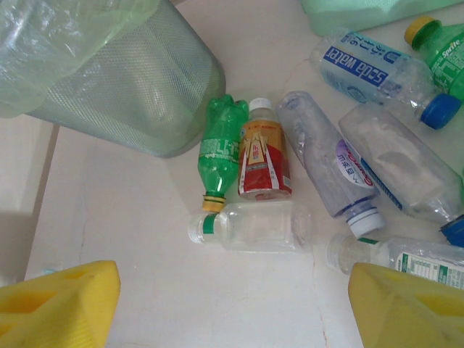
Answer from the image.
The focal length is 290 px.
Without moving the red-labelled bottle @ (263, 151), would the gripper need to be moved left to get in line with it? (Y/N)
N
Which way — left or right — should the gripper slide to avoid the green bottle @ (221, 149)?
Right
